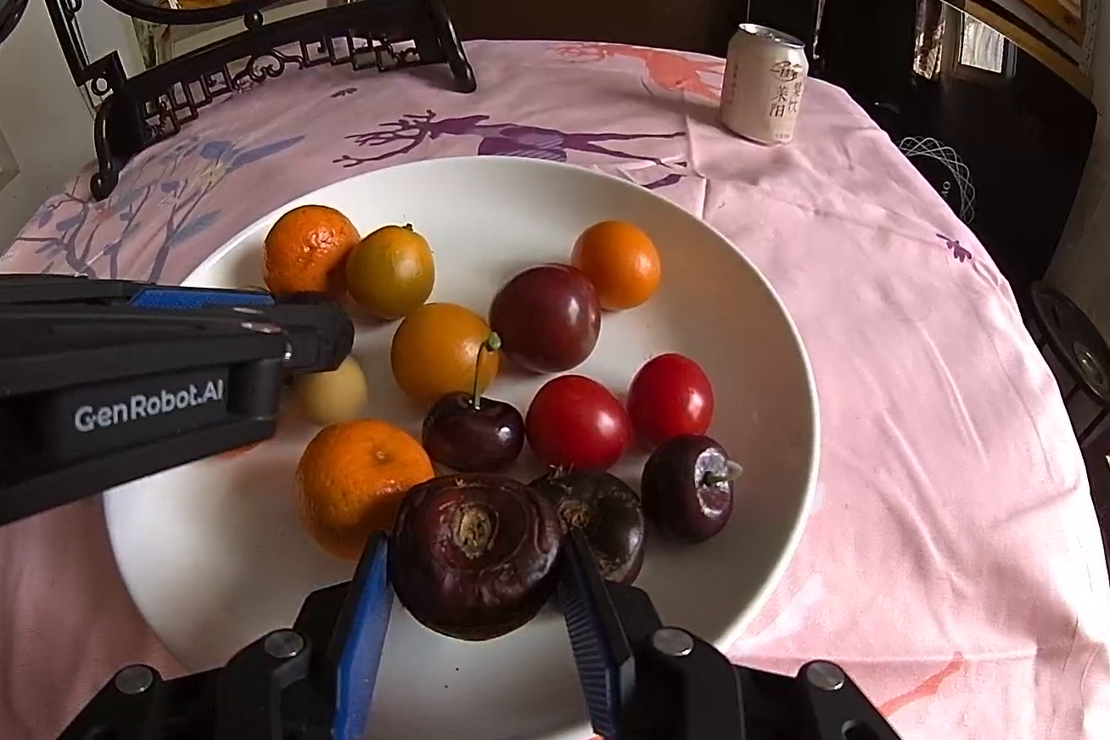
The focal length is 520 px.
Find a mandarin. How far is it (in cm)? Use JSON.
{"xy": [352, 477], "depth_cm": 13.1}
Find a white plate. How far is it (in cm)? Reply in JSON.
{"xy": [215, 554], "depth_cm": 15.4}
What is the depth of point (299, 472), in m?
0.139
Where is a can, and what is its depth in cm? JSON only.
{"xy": [767, 64], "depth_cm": 26.9}
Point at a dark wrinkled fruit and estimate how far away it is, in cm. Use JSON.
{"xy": [475, 542], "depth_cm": 11.1}
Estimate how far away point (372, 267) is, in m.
0.194
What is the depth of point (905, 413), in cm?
16.9
